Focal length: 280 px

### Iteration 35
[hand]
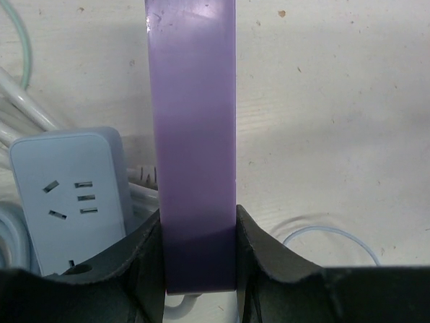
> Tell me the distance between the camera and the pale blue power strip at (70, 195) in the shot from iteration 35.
129 mm

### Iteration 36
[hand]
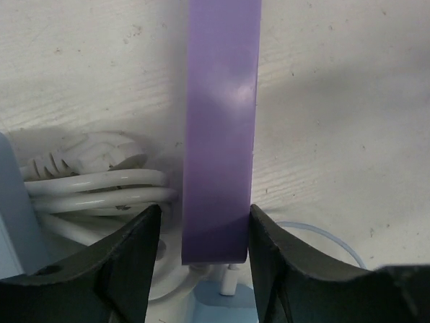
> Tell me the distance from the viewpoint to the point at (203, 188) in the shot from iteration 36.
127 mm

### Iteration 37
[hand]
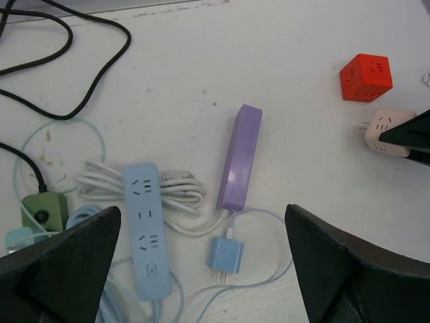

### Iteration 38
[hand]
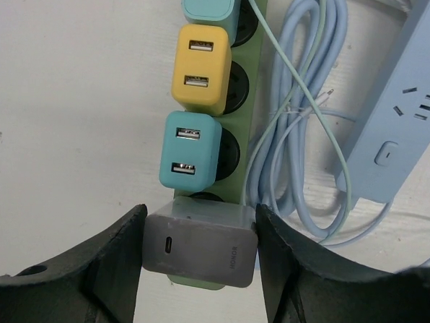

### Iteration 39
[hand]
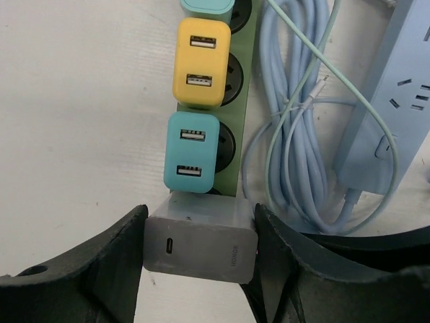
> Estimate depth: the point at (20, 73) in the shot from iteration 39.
229 mm
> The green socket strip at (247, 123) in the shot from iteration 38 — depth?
185 mm
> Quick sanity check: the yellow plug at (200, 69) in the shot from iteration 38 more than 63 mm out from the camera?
Yep
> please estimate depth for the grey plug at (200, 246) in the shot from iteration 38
122 mm
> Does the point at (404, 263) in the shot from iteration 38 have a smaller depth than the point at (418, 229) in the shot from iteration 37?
Yep
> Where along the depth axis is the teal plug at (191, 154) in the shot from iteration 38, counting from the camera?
142 mm
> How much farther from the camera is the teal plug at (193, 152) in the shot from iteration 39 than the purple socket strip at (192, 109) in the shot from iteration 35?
39 mm
